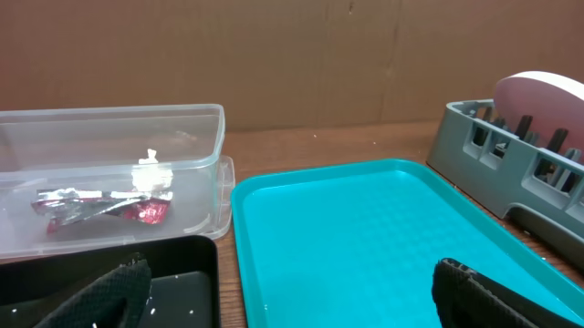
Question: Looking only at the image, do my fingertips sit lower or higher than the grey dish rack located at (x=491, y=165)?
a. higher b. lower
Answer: b. lower

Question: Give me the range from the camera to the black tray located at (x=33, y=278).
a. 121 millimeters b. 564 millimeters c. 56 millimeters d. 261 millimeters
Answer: d. 261 millimeters

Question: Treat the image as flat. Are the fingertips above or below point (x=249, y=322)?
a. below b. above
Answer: b. above

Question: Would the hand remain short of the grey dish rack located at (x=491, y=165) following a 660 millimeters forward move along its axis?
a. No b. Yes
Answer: a. No

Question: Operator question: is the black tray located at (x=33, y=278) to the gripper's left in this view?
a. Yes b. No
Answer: a. Yes

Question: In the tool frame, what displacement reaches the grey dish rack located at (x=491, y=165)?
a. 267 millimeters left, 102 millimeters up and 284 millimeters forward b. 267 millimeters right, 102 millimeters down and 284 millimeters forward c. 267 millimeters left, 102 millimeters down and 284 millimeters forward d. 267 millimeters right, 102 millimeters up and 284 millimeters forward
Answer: b. 267 millimeters right, 102 millimeters down and 284 millimeters forward

